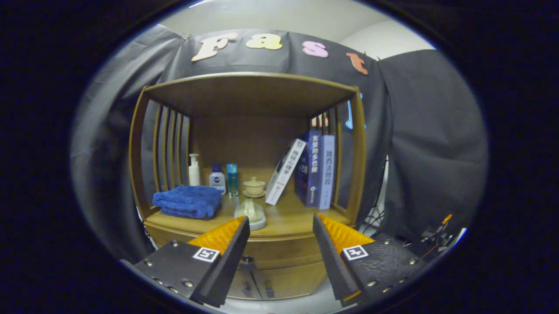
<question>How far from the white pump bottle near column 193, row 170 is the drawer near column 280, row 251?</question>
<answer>0.431 meters.</answer>
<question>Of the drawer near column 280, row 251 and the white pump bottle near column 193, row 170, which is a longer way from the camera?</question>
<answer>The white pump bottle.</answer>
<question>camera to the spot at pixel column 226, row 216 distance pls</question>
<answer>0.335 meters.</answer>
